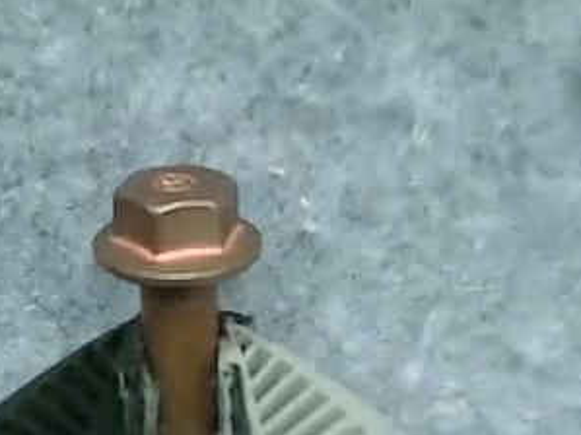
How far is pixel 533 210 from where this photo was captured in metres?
0.130

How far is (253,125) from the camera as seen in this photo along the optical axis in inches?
5.06

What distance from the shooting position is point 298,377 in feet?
0.367

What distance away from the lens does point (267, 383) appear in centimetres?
11.1

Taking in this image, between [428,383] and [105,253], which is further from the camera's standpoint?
[428,383]

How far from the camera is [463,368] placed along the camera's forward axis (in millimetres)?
138

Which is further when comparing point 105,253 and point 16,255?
point 16,255

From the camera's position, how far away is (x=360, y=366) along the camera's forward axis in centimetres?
13.9

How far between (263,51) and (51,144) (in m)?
0.036

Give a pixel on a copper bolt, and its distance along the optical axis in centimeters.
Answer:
(177, 230), 10.6 centimeters

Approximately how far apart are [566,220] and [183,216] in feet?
0.189

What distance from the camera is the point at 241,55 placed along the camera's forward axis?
0.126 meters

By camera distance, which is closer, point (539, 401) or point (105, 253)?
point (105, 253)

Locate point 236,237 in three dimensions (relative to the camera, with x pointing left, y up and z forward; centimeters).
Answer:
(0.7, -0.3, 11.1)

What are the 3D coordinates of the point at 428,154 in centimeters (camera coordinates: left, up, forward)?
(-2.0, 0.9, 12.8)

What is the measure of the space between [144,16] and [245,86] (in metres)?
0.018

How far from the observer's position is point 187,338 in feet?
0.377

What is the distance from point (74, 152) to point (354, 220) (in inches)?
1.72
